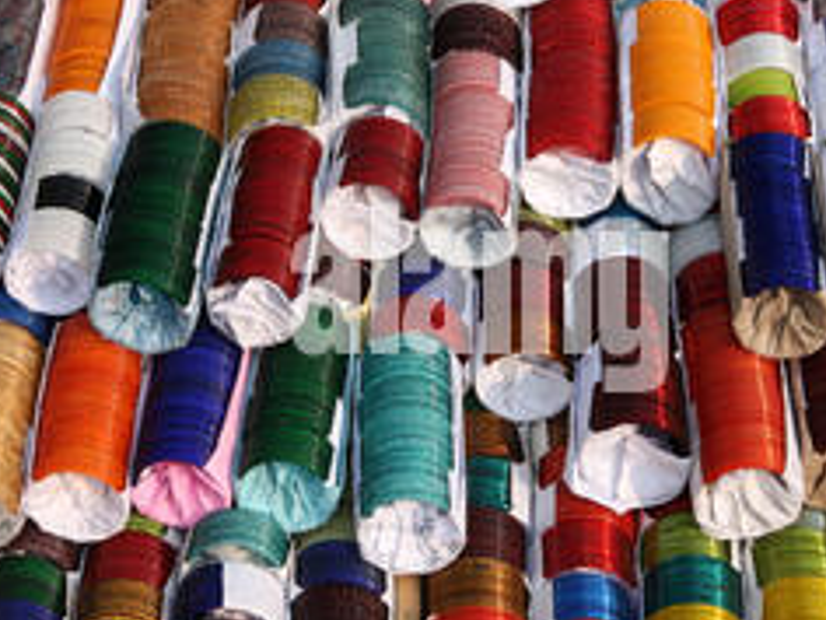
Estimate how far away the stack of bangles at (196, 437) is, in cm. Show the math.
Opposite edges: (202, 319), (177, 529)
Actual size ≈ 38.7 cm
Size in the image = √((202 − 177)² + (529 − 319)²) = 211 px
Focal length ≈ 1990 px
Distance = focal length × actual size ÷ size in the image = 1990 × 38.7 ÷ 211 = 365.0 cm
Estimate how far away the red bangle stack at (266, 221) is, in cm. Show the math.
Opposite edges: (289, 124), (260, 280)
Actual size ≈ 29.2 cm
Size in the image = √((289 − 260)² + (280 − 124)²) = 159 px
Distance = focal length × actual size ÷ size in the image = 1990 × 29.2 ÷ 159 = 365.5 cm
